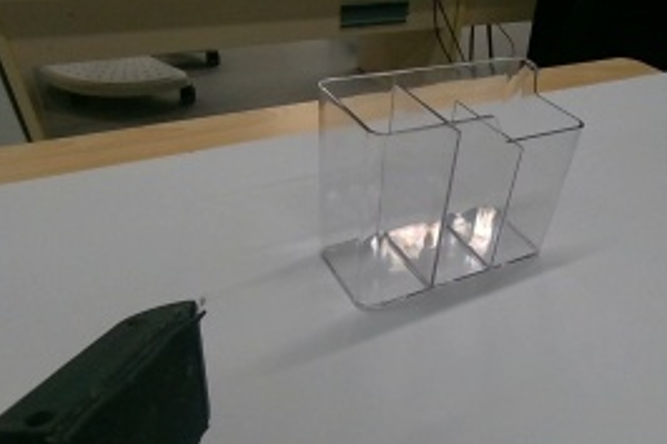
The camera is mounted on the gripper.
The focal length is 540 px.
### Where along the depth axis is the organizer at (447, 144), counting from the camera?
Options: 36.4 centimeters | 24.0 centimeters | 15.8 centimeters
24.0 centimeters

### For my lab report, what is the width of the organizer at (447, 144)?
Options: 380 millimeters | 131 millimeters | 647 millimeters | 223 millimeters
131 millimeters

